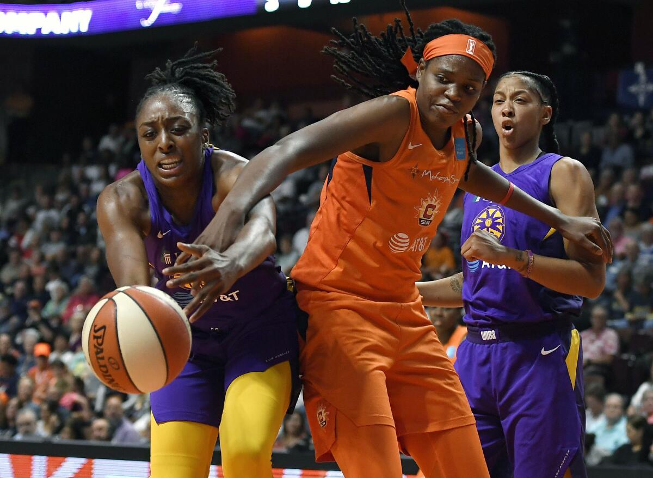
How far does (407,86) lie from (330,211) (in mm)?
597

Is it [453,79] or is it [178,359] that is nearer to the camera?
[178,359]

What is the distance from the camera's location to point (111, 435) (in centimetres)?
823

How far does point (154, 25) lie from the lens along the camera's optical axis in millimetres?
13922

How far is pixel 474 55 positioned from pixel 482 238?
710 mm

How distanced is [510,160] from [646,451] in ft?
10.5

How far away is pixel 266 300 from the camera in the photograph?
3.17m

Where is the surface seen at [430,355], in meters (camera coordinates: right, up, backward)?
(0.39, -0.44, -3.25)

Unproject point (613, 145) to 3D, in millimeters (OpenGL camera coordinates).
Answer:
(3547, 1162, -10656)

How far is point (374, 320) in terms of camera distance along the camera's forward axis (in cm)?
314

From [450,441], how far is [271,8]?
10.3 m

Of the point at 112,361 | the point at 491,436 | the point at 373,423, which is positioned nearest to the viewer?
the point at 112,361

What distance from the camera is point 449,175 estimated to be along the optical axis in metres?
3.22

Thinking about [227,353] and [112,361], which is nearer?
[112,361]

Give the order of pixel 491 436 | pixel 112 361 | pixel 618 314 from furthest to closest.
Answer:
pixel 618 314, pixel 491 436, pixel 112 361

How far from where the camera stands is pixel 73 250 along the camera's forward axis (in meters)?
13.5

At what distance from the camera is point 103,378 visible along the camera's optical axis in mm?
2541

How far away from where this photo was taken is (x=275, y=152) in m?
2.56

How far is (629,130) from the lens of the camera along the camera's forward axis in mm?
10992

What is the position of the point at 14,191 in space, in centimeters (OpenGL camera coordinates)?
(-577, 87, -1591)

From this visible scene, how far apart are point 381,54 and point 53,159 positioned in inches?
624

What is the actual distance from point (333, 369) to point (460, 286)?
3.80 ft

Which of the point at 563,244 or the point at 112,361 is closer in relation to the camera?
the point at 112,361
